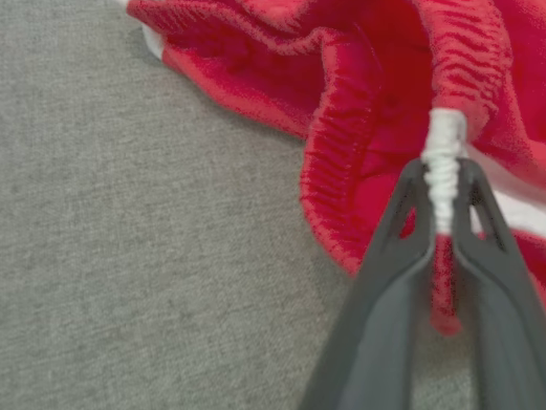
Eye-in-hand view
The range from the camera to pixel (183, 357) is 14 cm.
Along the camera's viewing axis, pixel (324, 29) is 14 cm out.
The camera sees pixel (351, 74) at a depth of 13 cm.
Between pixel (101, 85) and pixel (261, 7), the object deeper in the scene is pixel (101, 85).
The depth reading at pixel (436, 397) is 13 cm.
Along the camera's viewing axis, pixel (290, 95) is 17 cm out.
